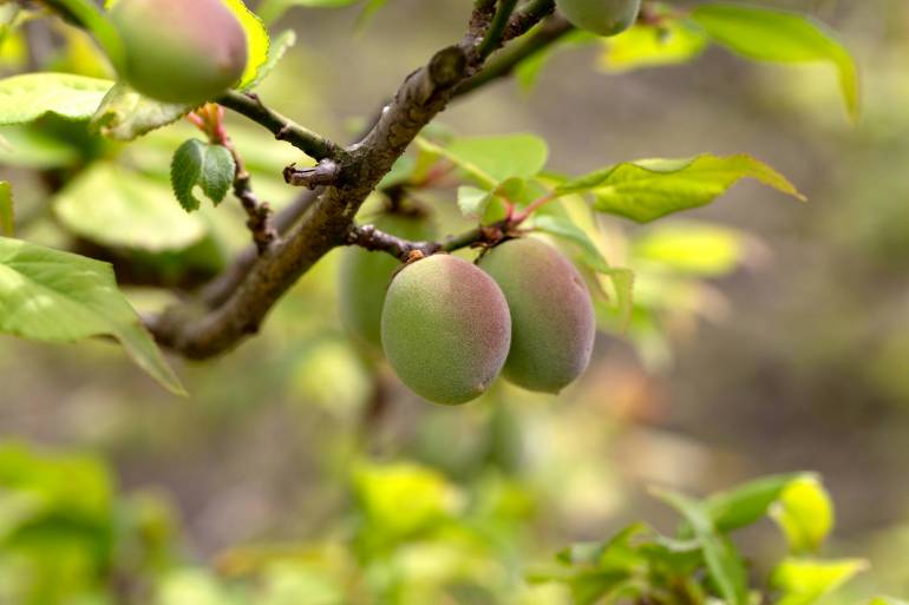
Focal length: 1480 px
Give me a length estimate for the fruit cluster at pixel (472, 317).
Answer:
56 millimetres
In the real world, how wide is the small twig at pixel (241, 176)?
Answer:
4 millimetres
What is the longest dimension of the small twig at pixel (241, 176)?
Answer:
35 millimetres
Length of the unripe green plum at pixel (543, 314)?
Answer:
35 millimetres
